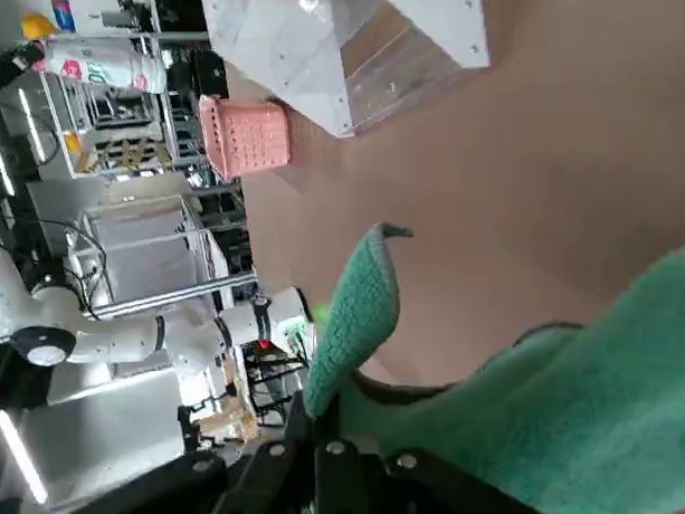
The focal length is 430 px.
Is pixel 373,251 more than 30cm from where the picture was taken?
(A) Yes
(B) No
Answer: (B)
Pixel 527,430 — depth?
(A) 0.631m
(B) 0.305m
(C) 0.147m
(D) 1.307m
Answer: (C)
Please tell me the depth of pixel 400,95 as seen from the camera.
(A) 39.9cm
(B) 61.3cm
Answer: (B)
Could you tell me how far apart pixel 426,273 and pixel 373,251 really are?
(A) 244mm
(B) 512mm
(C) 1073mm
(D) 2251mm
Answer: (B)
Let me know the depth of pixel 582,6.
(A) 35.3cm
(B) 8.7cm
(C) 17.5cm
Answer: (A)
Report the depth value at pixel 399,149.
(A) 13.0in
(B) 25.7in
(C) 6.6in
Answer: (B)
